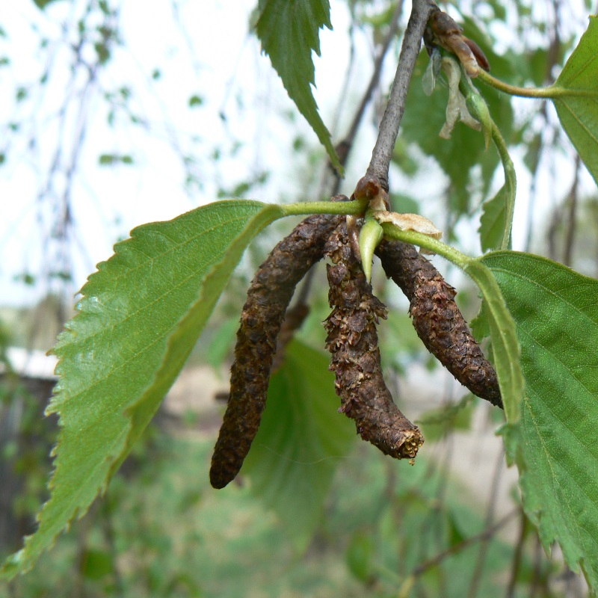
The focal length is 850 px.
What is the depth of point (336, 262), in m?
0.075
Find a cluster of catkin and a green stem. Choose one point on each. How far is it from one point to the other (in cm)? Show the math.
Cluster of catkin: at (344, 338), depth ~ 7.4 cm
Green stem: at (508, 182), depth ~ 8.7 cm
Difference in the image plane ~ 2.2 cm
Depth difference = 8.7 - 7.4 = 1.3 cm
Straight-line distance = sqrt(difference in the image plane**2 + depth difference**2) = sqrt(2.2**2 + 1.3**2) = 2.6 cm
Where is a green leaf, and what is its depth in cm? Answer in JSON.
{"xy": [299, 442], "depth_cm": 12.8}
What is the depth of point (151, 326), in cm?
7.7
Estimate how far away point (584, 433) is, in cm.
7.9
